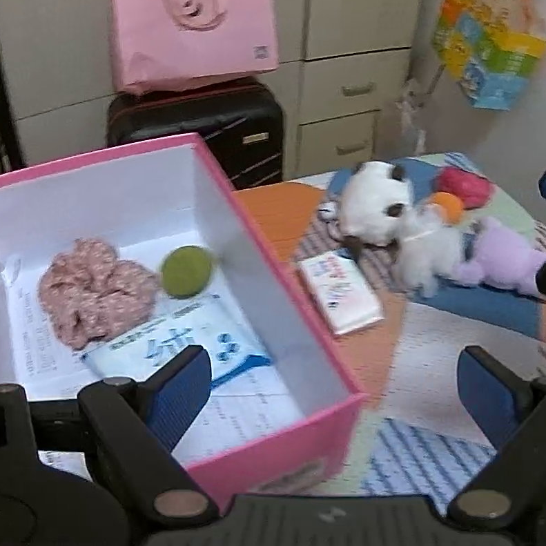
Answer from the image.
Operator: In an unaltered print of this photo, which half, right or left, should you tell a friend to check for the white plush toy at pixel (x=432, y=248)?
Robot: Right.
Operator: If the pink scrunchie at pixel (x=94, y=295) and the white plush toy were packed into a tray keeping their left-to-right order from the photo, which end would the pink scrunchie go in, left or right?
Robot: Left.
